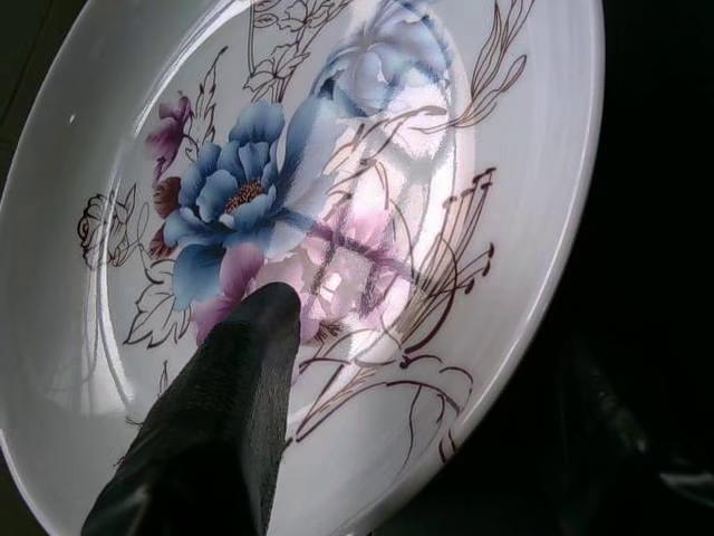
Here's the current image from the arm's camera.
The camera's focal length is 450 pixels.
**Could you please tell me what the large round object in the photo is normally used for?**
Serving or holding food

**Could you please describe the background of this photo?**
The background is very dark, with few details visible.

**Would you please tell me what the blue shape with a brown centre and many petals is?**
A printed blue flower

**depth of pixel 480,203
(Unit: centimeters) A rough figure will do.**
10 cm or so.

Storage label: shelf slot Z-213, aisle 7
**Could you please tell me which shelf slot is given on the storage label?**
Z-213

